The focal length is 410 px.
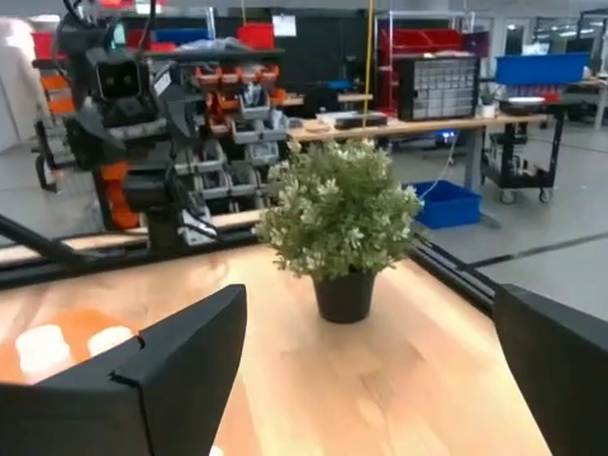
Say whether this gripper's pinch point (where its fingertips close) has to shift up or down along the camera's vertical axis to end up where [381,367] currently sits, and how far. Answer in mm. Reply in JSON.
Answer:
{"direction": "down", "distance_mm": 126}

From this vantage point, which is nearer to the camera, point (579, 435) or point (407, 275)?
point (579, 435)

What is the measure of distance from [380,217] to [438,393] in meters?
0.18

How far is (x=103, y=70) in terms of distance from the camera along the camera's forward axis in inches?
17.78

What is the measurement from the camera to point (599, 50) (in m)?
4.66

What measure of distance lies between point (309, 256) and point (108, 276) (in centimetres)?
40.5

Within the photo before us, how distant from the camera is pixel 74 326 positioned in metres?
0.53

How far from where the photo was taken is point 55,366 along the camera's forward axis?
458 mm

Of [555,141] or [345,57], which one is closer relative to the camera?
[555,141]

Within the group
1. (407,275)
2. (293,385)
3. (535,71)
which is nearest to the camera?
(293,385)

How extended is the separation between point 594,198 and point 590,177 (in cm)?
65.4

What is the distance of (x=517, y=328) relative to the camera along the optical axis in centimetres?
9.1

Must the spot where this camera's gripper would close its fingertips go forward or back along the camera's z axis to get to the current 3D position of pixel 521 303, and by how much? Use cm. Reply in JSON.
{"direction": "back", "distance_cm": 1.9}

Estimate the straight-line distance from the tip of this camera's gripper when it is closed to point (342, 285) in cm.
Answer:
35.3

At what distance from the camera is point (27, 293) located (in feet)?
2.03

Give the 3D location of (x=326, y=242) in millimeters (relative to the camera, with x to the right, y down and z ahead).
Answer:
(22, 14, 405)

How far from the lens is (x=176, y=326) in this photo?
8.0 cm

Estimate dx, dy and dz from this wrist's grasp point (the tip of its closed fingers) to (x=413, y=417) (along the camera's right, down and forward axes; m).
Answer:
(0.080, 0.149, 0.249)

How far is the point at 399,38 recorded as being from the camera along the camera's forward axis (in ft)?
13.85

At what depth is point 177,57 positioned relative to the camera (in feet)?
6.90

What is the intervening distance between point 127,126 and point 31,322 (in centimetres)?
29.0

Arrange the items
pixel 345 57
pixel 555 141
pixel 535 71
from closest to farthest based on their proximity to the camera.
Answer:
1. pixel 535 71
2. pixel 555 141
3. pixel 345 57

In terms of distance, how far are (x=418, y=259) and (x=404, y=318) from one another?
15.9 cm

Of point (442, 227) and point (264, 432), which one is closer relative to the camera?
point (264, 432)

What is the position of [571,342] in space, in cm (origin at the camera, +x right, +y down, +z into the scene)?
(5.0, 2.1, 7.3)

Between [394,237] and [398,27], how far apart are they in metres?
4.76

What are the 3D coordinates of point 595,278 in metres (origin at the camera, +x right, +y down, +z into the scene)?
(1.560, 0.268, 2.086)
